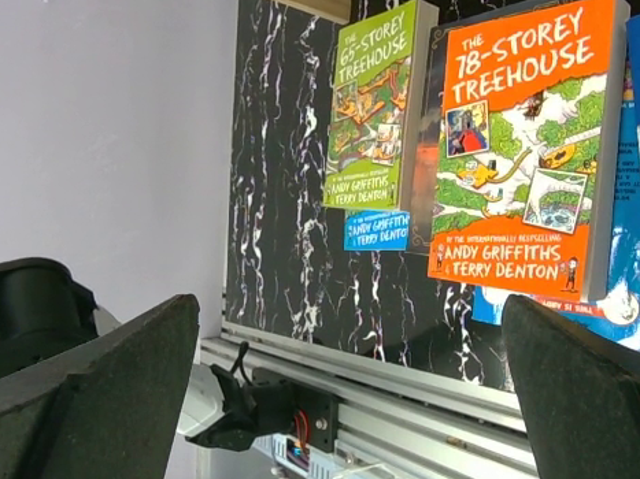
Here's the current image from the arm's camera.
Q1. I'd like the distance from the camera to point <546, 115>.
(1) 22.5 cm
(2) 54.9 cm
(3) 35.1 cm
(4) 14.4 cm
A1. (3)

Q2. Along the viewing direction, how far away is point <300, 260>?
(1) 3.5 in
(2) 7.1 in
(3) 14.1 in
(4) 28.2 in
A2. (4)

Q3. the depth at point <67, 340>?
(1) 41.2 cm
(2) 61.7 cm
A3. (1)

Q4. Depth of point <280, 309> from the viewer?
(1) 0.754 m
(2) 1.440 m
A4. (1)

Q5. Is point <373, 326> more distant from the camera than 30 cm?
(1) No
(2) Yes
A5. (2)

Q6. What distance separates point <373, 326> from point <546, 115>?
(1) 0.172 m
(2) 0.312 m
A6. (2)

